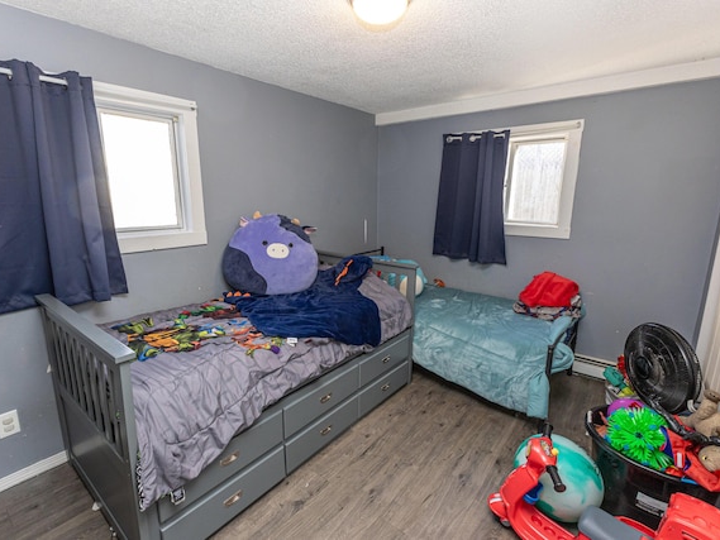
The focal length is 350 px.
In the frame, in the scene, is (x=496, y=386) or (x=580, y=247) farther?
(x=580, y=247)

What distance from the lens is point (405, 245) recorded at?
3.69 meters

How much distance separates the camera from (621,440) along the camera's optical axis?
1.41 m

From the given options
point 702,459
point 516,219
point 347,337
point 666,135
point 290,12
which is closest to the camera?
point 702,459

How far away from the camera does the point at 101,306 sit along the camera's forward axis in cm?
186

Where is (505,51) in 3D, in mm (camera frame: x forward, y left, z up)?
(1994, -807, 1217)

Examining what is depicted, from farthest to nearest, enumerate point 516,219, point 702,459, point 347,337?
point 516,219, point 347,337, point 702,459

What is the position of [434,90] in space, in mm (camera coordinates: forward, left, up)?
(2738, -570, 1379)

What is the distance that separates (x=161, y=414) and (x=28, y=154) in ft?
4.25

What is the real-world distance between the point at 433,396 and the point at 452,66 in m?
2.17

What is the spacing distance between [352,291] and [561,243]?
5.69 ft

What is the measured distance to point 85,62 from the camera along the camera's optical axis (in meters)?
1.68

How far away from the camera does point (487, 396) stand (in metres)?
2.26

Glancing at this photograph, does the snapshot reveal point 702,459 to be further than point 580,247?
No

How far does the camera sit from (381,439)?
6.72 ft

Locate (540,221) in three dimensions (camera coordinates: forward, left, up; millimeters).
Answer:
(2954, -1483, 395)

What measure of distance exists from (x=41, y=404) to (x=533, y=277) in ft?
10.9

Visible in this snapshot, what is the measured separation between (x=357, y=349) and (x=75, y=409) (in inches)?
53.4

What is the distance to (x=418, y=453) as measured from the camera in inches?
76.7

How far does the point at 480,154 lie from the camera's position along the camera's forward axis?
2990 millimetres

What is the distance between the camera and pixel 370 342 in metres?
2.09

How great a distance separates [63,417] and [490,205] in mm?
3136

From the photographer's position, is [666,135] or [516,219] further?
[516,219]
